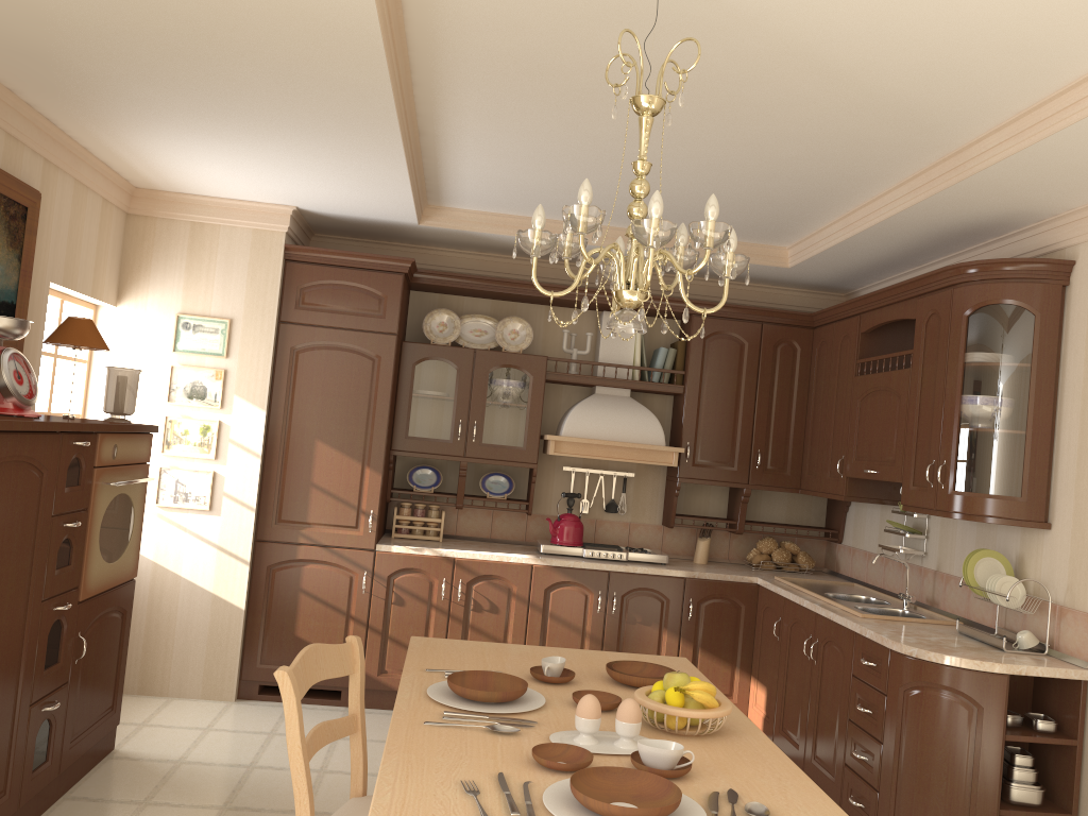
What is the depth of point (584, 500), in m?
5.489
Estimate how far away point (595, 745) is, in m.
2.083
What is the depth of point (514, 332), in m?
5.284
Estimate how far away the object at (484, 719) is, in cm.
216.0
